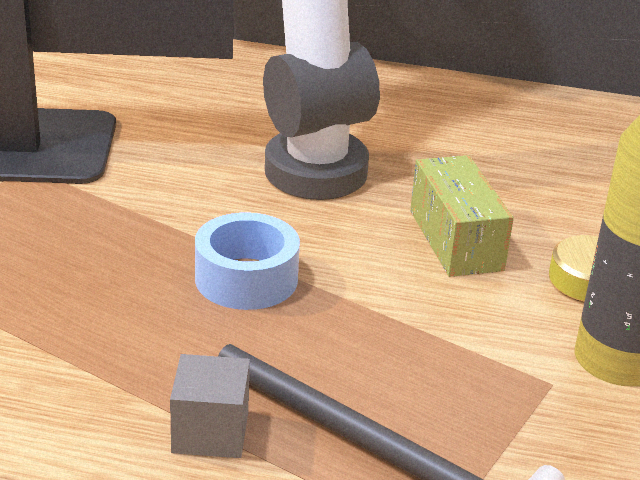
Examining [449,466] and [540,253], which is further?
[540,253]

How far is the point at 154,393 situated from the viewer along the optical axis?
1081 mm

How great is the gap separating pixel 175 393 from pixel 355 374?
0.652 ft

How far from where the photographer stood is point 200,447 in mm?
1013

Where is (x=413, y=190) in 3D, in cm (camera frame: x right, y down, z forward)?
(10.5, -5.6, 134.8)

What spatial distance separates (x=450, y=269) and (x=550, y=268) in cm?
10.6

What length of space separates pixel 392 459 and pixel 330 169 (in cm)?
45.1

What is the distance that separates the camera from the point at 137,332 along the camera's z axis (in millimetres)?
1154

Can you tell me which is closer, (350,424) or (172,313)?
(350,424)

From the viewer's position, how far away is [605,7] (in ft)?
5.232

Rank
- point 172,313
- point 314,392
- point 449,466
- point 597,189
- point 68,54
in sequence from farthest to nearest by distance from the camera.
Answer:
point 68,54 → point 597,189 → point 172,313 → point 314,392 → point 449,466

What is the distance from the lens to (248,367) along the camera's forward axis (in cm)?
102.5

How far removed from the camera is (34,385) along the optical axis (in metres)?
1.083

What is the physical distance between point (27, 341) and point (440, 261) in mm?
439

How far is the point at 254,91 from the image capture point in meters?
1.603

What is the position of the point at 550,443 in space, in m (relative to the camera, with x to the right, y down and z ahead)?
(0.203, 0.180, 1.054)

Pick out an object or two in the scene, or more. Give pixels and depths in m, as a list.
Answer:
- box [461, 215]: 1.235 m

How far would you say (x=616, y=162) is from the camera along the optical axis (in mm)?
1044
